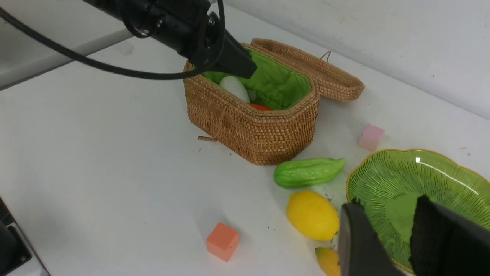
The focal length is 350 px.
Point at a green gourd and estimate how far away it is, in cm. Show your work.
Location: (298, 173)
Opposite edges: (274, 176), (342, 169)
Size in pixels = sqrt((342 - 274)^2 + (176 - 169)^2) = 68 px
Physical size: about 12.3 cm
Distance = focal length * physical size / size in pixels = 350 * 12.3 / 68 = 63.3 cm
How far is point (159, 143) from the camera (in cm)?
70.8
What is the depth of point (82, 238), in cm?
55.7
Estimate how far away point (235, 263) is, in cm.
52.5
